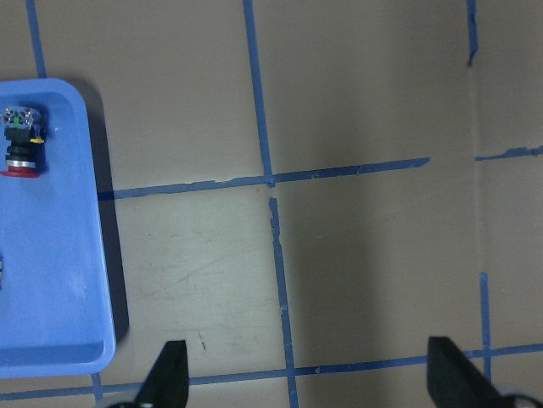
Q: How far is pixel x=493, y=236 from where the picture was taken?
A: About 448 mm.
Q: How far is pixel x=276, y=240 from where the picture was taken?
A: About 449 mm.
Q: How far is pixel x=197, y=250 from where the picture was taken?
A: About 450 mm.
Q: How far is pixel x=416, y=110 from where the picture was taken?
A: About 426 mm.
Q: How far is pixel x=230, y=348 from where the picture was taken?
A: About 469 mm.
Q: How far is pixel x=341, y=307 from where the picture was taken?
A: About 461 mm.
